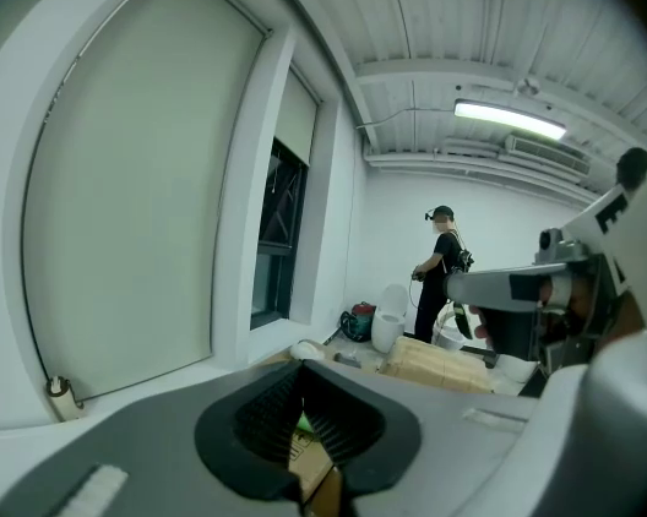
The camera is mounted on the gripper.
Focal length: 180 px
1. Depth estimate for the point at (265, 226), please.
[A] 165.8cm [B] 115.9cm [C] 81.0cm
[A] 165.8cm
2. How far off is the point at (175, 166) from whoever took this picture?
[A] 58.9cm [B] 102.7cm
[A] 58.9cm
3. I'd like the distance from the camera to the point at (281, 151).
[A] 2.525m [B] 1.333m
[B] 1.333m
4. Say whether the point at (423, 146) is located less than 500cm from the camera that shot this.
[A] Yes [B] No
[A] Yes
